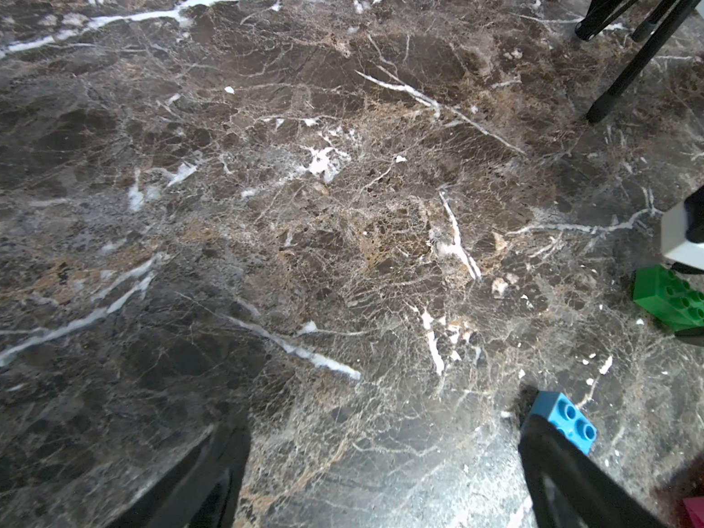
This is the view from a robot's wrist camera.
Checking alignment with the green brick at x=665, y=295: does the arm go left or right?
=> Right.
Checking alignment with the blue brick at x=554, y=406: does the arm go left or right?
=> Right.
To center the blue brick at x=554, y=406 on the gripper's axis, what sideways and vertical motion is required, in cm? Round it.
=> Right by 11 centimetres; down by 8 centimetres.
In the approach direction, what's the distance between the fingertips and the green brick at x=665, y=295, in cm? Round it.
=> 15 centimetres.
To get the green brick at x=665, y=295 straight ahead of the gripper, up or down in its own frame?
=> Down.
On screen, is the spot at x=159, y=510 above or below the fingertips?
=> Below.
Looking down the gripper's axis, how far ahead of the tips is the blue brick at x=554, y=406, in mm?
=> 71 millimetres.
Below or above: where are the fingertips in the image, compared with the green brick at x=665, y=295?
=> Below.
